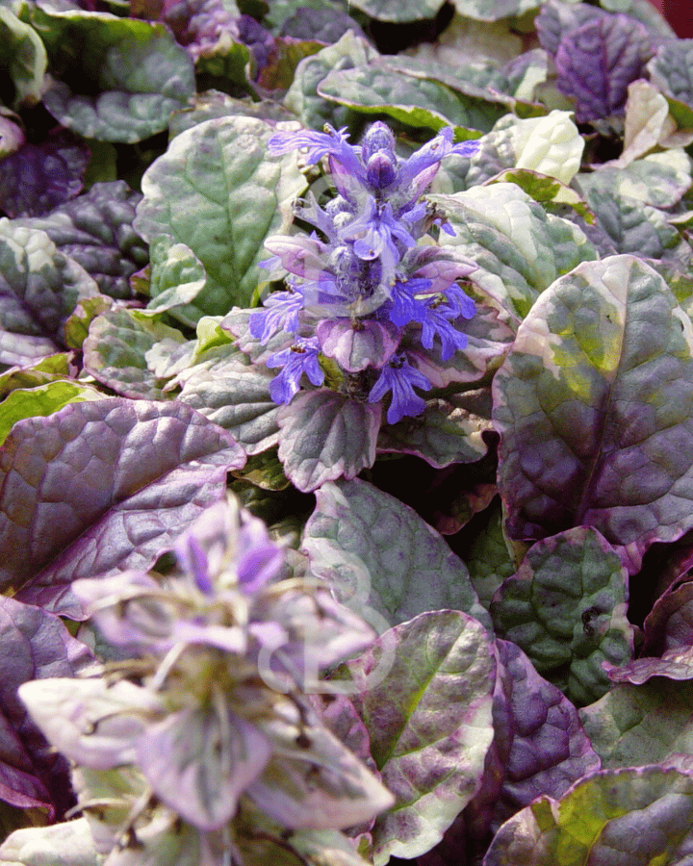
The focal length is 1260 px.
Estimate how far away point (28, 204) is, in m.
0.347
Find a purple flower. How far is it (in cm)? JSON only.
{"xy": [209, 698], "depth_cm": 17.0}
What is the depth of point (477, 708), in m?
0.222
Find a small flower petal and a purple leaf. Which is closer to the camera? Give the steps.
Small flower petal: at (400, 389), depth ≈ 26.1 cm
Purple leaf: at (534, 736), depth ≈ 23.7 cm
Comparison: 23.7 < 26.1
Closer to the camera: purple leaf
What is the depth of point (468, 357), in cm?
26.3
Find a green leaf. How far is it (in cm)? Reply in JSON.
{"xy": [218, 207], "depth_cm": 31.9}
